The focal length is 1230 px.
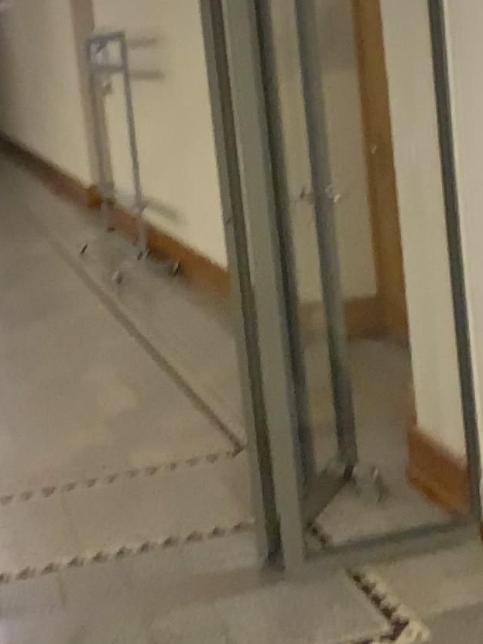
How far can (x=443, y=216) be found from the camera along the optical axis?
395 cm

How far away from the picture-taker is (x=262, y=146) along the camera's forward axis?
378 cm

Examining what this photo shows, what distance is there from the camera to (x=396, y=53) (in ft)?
13.0

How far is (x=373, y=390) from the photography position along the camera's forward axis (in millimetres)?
5015

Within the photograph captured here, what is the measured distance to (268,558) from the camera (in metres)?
3.98

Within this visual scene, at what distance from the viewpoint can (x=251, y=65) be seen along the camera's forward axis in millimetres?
3618

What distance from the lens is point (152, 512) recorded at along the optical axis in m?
4.44

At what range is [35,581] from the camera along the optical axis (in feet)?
13.1
